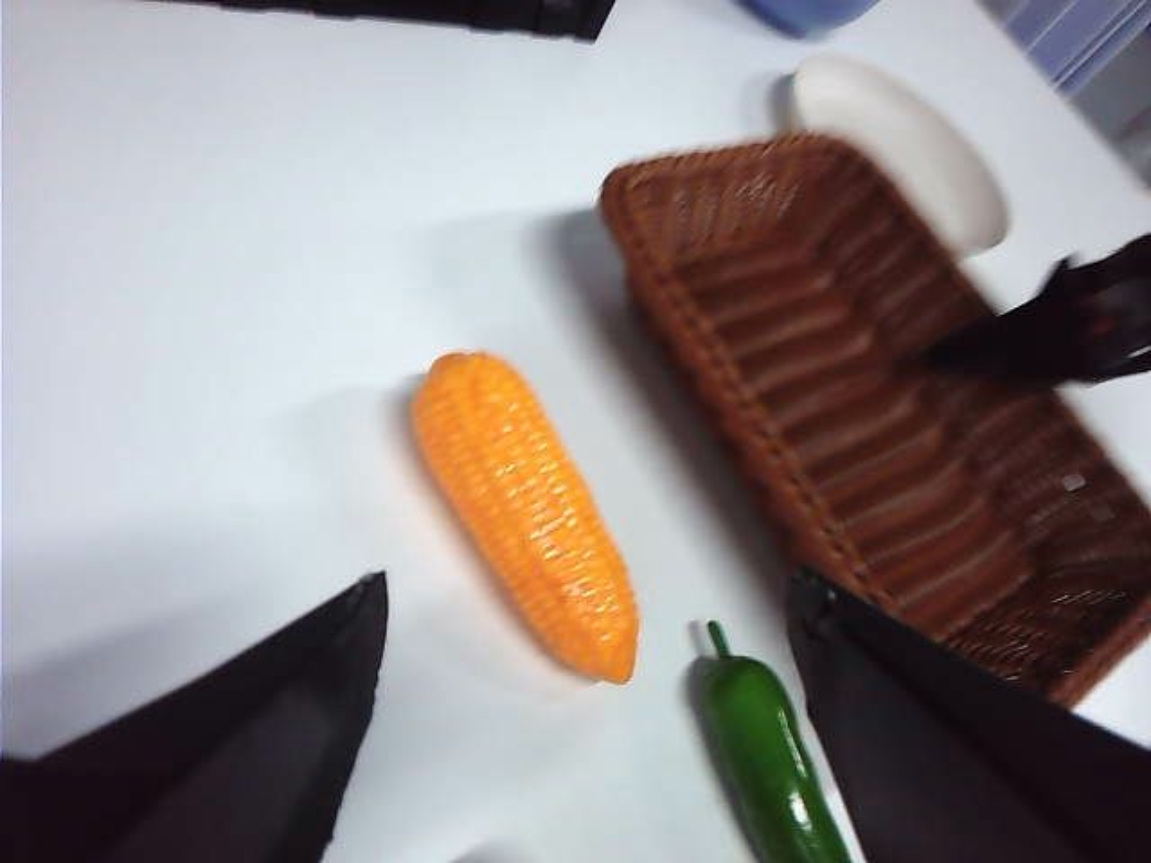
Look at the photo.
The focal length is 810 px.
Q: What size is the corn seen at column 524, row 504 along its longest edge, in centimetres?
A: It's 13.7 cm long.
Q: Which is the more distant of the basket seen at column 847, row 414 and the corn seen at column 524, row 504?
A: It's the basket.
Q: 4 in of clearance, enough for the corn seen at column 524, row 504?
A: Yes
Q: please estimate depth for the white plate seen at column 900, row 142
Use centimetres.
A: Depth: 66.4 cm.
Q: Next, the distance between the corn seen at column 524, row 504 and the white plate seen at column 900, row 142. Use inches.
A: They're about 21.0 in apart.
